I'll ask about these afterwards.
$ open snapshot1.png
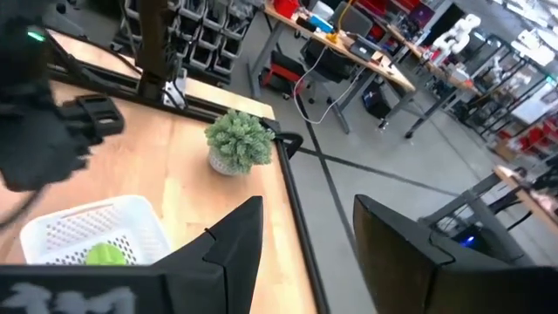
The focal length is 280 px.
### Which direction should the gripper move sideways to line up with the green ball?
Left

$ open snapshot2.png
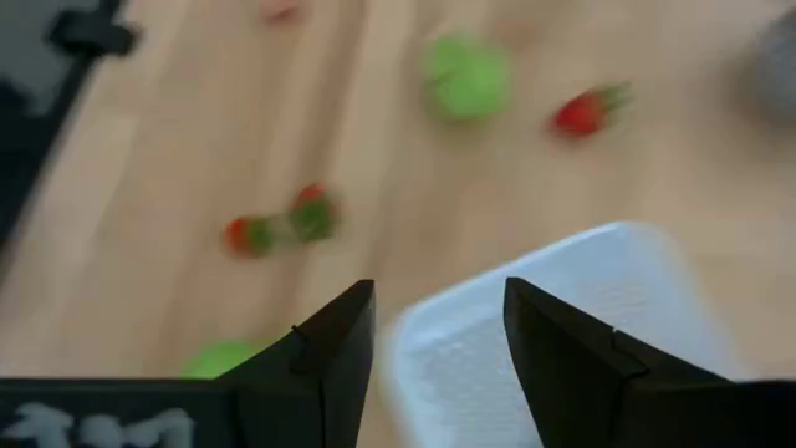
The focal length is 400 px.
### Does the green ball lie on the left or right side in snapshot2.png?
Left

